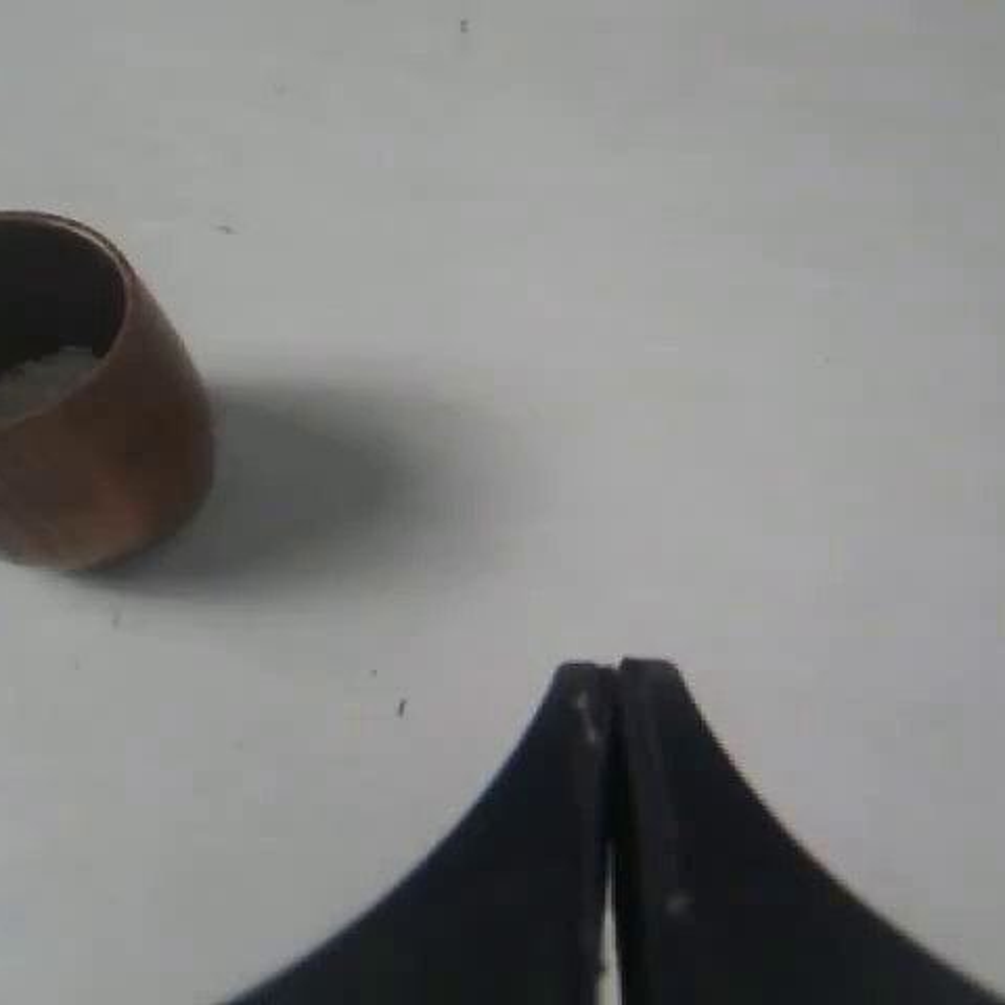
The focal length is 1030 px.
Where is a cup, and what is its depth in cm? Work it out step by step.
Pixel: (105, 463)
Edge pixels: (86, 227), (86, 568)
Size in the image = 568 − 227 = 341 px
Physical size ≈ 9.0 cm
Distance from the camera = focal length × physical size / size in the image = 1030 × 9.0 / 341 = 27.2 cm
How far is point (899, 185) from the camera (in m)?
0.418
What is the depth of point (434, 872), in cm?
7.5
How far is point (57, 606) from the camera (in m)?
0.292
